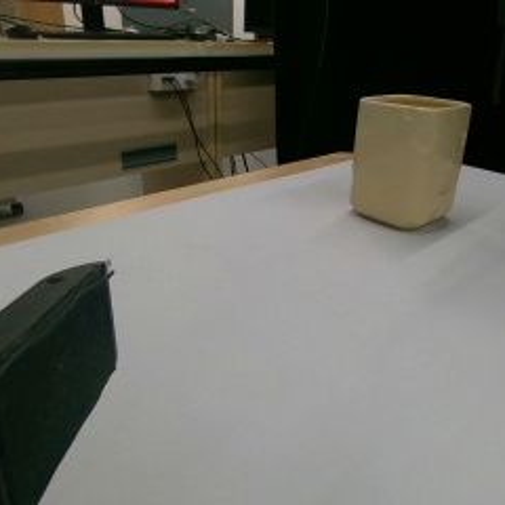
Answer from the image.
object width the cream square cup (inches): 3.9
